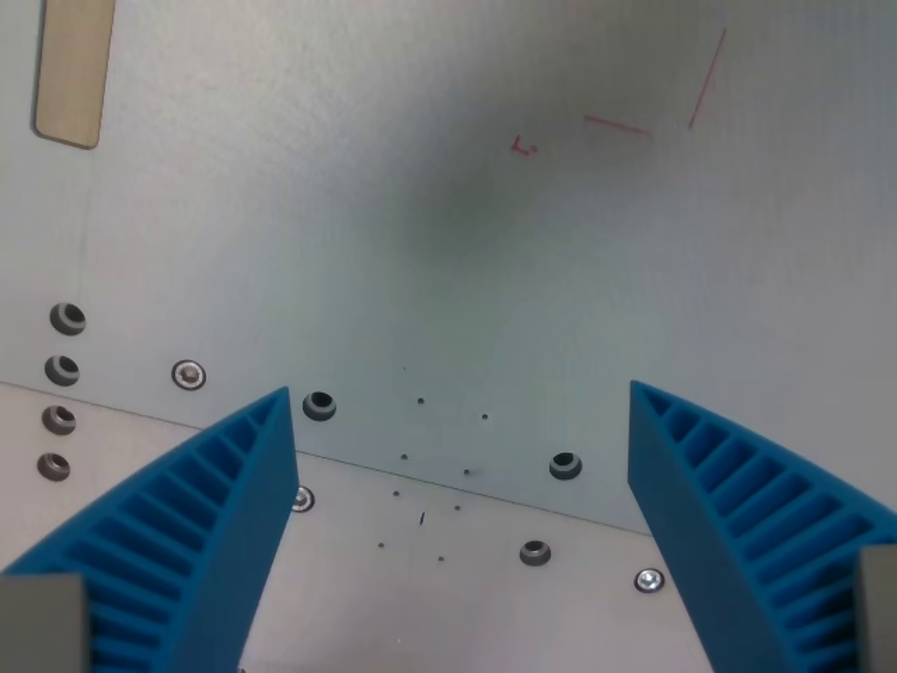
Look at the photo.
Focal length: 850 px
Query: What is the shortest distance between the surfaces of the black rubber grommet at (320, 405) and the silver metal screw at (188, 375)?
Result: around 5.2 centimeters
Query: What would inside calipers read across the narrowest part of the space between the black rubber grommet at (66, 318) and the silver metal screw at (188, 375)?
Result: around 4.8 centimeters
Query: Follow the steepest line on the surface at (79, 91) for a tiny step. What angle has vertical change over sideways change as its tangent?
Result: around 2 degrees
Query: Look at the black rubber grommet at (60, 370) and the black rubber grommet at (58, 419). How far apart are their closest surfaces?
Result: around 1.3 centimeters
